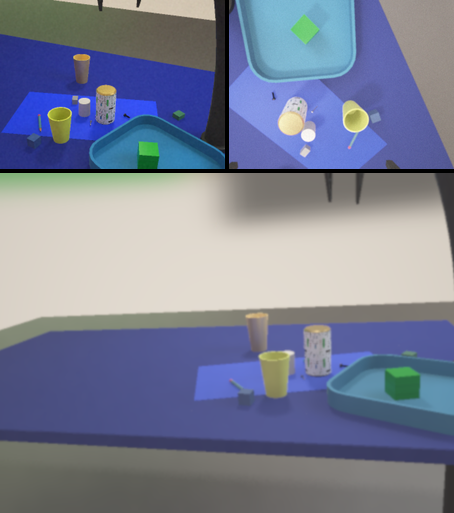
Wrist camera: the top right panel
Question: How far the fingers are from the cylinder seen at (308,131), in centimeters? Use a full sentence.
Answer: The Euclidean distance from the gripper fingertips to the cylinder seen at (308,131) is 39.7 centimeters.

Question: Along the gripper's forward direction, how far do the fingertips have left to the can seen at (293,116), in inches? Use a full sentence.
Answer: The forward distance from the fingertips along the approach axis to the can seen at (293,116) is 11.3 inches.

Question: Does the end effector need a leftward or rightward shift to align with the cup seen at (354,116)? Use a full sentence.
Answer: The side of the gripper that the cup seen at (354,116) is on is the right.

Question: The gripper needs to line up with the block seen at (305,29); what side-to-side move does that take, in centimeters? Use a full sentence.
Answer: The lateral offset of the block seen at (305,29) from the gripper fingertips is 4.3 centimeters to the left.

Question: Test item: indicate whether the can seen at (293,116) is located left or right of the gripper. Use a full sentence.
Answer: Horizontally, the can seen at (293,116) is offset from the gripper to the left.

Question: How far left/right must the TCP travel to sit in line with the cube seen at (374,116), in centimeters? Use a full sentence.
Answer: The lateral shift required before the jaws line up with the cube seen at (374,116) is 16.1 centimeters to the right.

